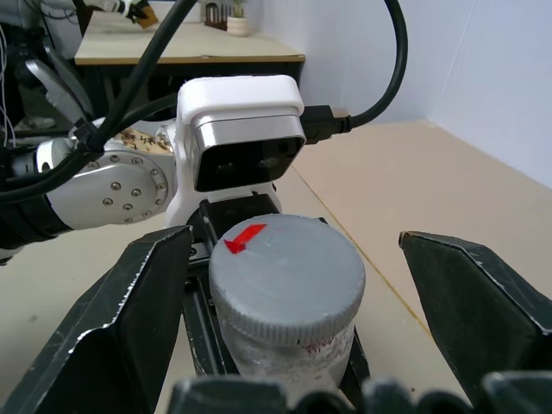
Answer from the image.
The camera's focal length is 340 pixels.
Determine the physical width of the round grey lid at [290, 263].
Edge to edge, the round grey lid at [290, 263] spans 0.043 metres.

